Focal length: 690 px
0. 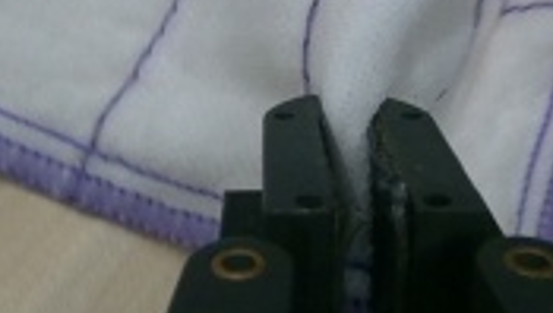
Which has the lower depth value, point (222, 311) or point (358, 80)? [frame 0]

Point (222, 311)

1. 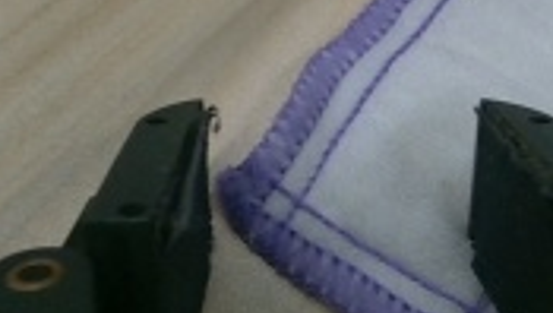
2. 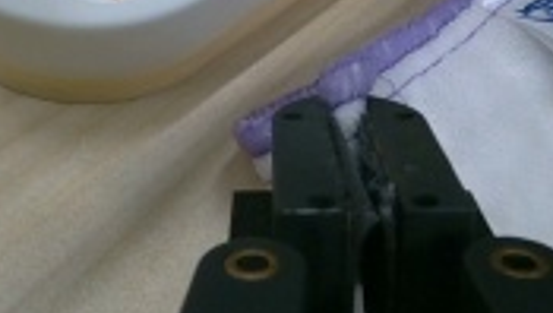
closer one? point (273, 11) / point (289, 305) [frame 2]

Point (289, 305)

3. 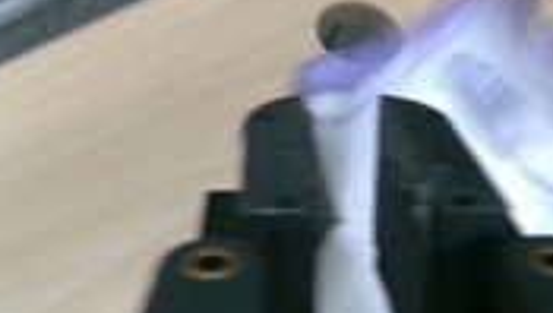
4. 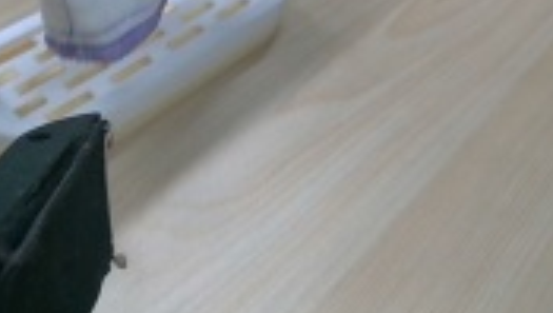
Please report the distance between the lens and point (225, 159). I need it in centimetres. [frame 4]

28.6 cm

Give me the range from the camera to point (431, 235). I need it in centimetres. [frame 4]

28.6 cm

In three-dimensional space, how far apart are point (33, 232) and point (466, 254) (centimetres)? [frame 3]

25.2 cm

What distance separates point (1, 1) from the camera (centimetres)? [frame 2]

10.7 cm

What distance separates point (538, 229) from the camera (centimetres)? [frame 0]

11.5 cm

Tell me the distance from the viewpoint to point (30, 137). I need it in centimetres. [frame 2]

12.5 cm

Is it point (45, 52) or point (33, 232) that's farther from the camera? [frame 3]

Point (45, 52)

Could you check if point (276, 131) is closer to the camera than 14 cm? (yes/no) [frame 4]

No

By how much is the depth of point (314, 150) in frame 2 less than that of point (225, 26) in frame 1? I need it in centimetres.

3.5 cm

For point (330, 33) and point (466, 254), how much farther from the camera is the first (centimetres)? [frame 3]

30.5 cm

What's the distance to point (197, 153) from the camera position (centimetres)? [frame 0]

11.9 cm

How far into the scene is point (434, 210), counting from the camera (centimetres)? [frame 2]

7.5 cm

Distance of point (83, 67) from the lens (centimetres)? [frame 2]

11.9 cm

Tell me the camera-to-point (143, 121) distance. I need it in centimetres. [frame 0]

12.5 cm

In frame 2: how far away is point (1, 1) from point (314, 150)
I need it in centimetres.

5.7 cm

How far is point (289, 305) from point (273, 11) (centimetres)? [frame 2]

8.9 cm

